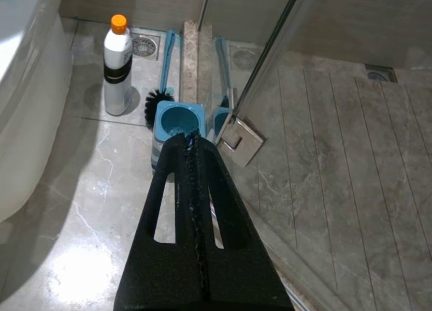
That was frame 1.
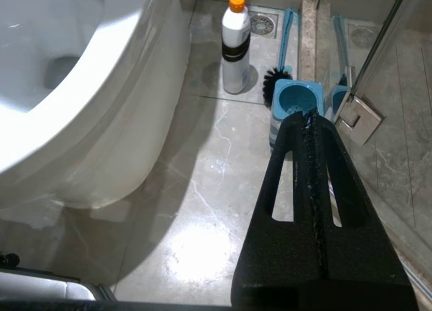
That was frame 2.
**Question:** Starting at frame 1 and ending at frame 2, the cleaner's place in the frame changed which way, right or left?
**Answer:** right

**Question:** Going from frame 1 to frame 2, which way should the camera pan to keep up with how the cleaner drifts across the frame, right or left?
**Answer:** right

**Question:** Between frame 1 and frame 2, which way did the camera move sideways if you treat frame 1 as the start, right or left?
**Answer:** left

